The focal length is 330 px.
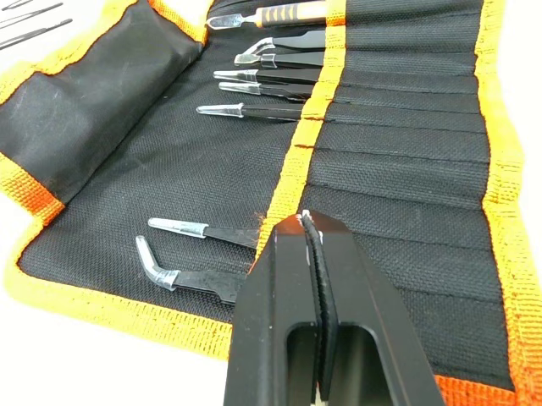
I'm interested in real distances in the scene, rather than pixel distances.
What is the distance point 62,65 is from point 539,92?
196mm

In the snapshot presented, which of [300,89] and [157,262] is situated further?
[300,89]

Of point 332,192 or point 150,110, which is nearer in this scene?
point 332,192

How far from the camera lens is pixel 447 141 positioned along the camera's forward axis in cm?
11.7

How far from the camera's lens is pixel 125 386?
0.283 ft

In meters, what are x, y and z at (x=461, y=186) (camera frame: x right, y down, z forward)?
(0.061, -0.004, 0.106)

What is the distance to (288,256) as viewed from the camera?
0.073m

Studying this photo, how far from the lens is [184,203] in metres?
0.120

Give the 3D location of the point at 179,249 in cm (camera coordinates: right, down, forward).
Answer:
(-3.0, 1.7, 11.0)

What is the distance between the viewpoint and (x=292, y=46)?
17.0 centimetres

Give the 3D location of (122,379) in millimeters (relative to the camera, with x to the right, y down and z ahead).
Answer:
(-40, 48, 87)

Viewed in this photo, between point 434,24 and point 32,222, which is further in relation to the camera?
point 434,24

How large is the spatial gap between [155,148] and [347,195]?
0.085m

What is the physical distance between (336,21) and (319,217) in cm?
11.7

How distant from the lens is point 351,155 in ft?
0.394

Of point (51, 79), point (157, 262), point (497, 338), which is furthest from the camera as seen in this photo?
point (51, 79)

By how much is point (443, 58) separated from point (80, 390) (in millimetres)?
184

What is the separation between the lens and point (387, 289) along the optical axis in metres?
0.068

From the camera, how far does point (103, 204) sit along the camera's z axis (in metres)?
0.127

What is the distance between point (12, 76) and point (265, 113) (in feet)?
0.332

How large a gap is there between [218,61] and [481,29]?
0.132 meters

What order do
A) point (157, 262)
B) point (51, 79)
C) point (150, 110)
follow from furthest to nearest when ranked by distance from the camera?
point (150, 110)
point (51, 79)
point (157, 262)

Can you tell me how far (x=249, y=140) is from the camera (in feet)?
0.446
